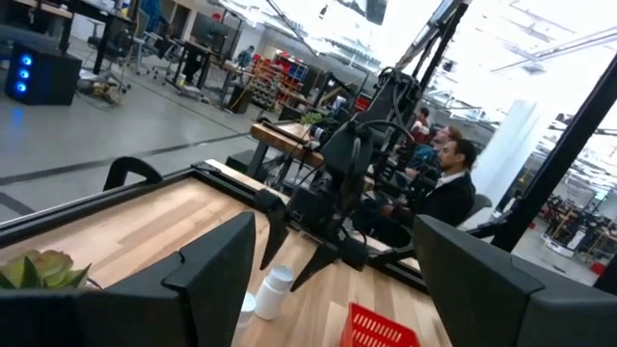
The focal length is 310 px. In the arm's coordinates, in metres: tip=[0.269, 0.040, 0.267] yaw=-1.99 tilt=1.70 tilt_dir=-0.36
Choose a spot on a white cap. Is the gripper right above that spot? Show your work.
White cap: at (281, 274)
Going straight down, the gripper lands: below the image
Error right in the image: about 0.029 m
Error up in the image: about 0.300 m
Image right, in the arm's axes = (cos(yaw), sin(yaw)) = (cos(-1.99), sin(-1.99)) = (-0.407, -0.913)
Image up, in the arm's axes = (-sin(yaw), cos(yaw)) = (0.913, -0.407)
Move = error right * image right + error up * image up = 0.029 * (-0.407, -0.913) + 0.300 * (0.913, -0.407) = (0.262, -0.149) m
Goal = tip + move = (0.269, 0.040) + (0.262, -0.149) = (0.531, -0.109) m
Length of the move = sqrt(0.262^2 + (-0.149)^2) = 0.301 m
Lined up (within 0.02 m)? 0.301 >= 0.02, so no
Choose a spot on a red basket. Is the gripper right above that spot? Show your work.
Red basket: at (369, 331)
Going straight down, the gripper lands: below the image
Error right in the image: about 0.182 m
Error up in the image: about 0.299 m
Image right, in the arm's axes = (cos(yaw), sin(yaw)) = (cos(-1.99), sin(-1.99)) = (-0.407, -0.913)
Image up, in the arm's axes = (-sin(yaw), cos(yaw)) = (0.913, -0.407)
Move = error right * image right + error up * image up = 0.182 * (-0.407, -0.913) + 0.299 * (0.913, -0.407) = (0.199, -0.288) m
Goal = tip + move = (0.269, 0.040) + (0.199, -0.288) = (0.468, -0.248) m
Length of the move = sqrt(0.199^2 + (-0.288)^2) = 0.350 m
Lined up (within 0.02 m)? 0.350 >= 0.02, so no
